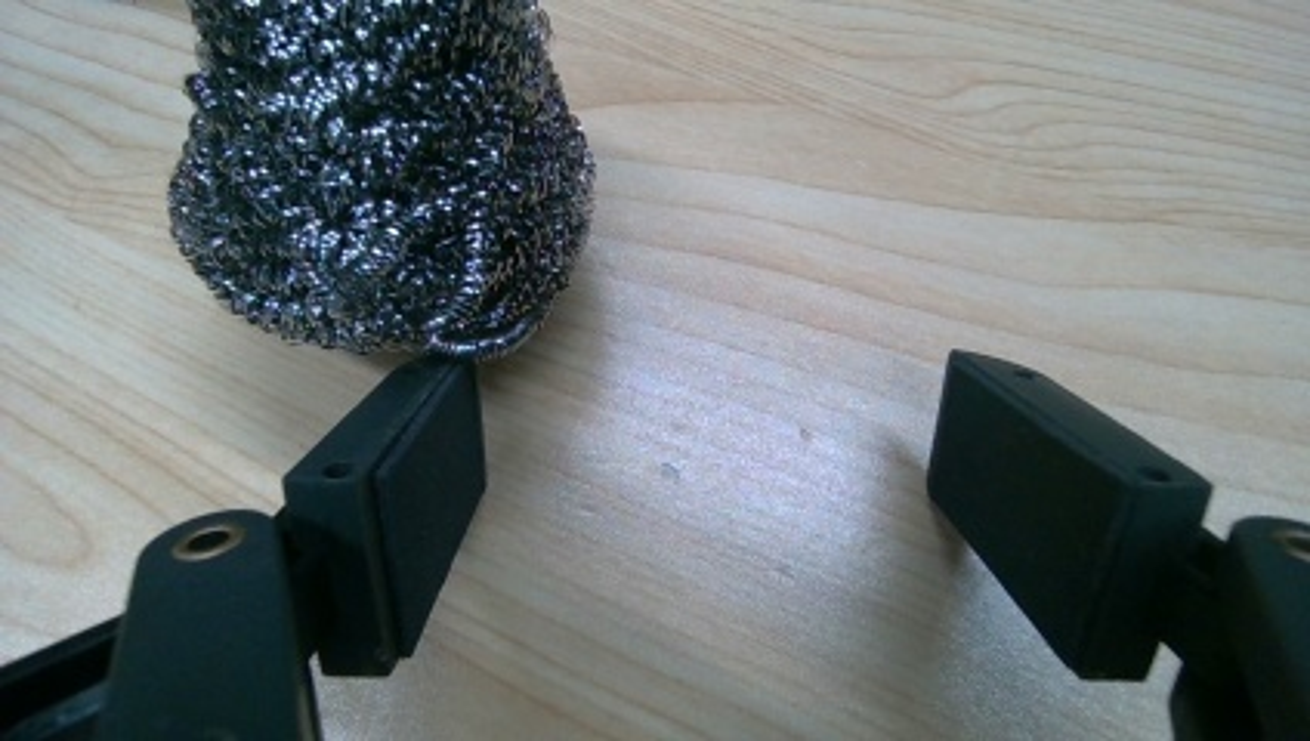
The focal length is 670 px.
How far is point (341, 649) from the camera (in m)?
0.065
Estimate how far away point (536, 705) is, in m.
0.093
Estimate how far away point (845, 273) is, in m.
0.128
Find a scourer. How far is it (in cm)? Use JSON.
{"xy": [378, 192], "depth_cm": 7.8}
